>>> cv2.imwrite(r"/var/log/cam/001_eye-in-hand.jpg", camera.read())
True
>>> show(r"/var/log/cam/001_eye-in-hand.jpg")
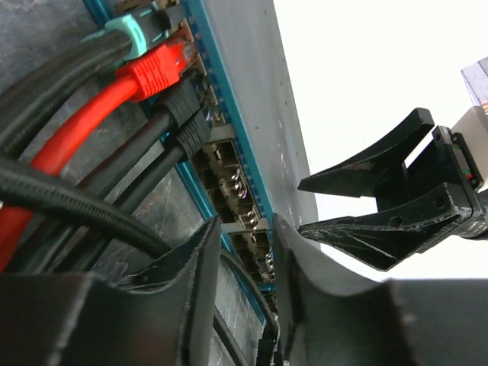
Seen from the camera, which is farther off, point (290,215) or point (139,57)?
point (290,215)
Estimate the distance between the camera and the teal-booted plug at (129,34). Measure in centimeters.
8.8 centimetres
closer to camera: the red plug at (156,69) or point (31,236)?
point (31,236)
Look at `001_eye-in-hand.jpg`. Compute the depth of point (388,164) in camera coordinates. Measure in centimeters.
26.0 centimetres
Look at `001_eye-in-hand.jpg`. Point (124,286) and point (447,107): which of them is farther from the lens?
point (447,107)
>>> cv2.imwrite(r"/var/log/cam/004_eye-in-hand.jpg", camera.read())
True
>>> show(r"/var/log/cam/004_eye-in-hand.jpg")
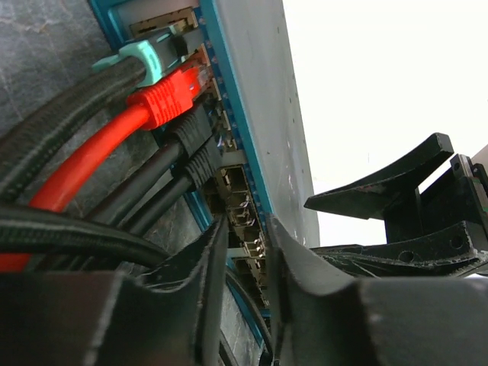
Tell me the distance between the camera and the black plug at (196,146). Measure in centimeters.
10.7 centimetres
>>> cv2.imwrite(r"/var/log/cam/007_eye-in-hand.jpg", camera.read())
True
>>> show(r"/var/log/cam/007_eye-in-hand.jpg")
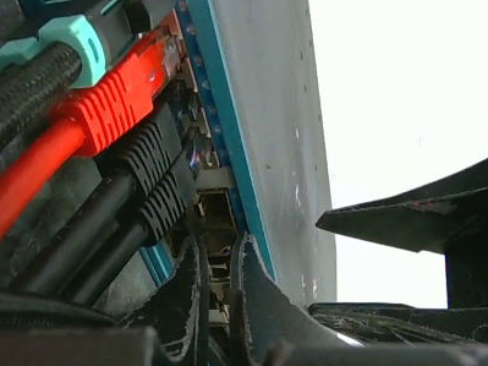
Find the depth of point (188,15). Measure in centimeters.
10.8 centimetres
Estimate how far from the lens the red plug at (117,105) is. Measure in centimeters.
9.3 centimetres
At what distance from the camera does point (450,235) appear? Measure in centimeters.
26.0 centimetres
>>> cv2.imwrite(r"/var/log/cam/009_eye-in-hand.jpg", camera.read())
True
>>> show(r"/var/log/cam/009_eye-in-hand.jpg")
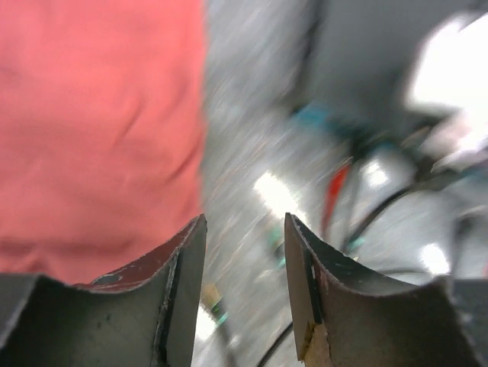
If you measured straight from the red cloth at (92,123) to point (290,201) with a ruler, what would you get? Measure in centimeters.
19.8 centimetres
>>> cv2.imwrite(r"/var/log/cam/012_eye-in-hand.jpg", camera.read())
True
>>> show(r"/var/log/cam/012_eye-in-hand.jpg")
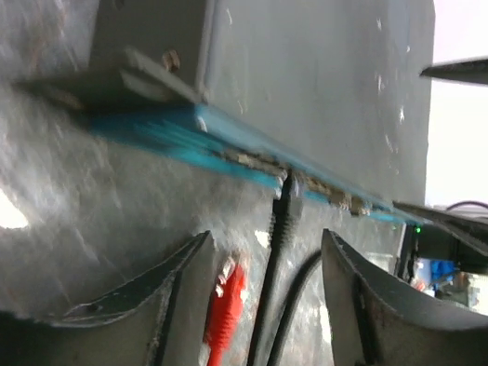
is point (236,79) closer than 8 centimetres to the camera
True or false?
false
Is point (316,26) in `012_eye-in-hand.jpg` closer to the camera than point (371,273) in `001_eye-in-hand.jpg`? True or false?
true
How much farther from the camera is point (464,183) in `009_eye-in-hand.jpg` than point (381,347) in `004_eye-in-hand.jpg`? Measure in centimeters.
35.4 centimetres
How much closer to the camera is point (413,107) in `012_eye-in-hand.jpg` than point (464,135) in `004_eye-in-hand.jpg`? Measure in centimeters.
26.0 centimetres
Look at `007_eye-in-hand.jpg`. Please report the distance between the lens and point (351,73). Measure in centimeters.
66.3 centimetres
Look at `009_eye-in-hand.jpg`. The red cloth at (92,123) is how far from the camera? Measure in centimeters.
23.4 centimetres
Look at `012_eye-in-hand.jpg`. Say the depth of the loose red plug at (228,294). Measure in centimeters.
15.6 centimetres
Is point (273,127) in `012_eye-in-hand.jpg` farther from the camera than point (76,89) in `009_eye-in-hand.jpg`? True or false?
false
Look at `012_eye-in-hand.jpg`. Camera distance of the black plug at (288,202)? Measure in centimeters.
15.4 centimetres
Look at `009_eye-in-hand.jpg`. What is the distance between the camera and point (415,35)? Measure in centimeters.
31.9 centimetres
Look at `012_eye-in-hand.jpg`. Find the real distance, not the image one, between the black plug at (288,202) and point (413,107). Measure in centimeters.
26.5 centimetres
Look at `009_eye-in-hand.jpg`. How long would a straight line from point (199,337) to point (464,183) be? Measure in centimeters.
37.5 centimetres
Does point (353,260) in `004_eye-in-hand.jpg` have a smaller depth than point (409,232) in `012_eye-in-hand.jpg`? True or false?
true
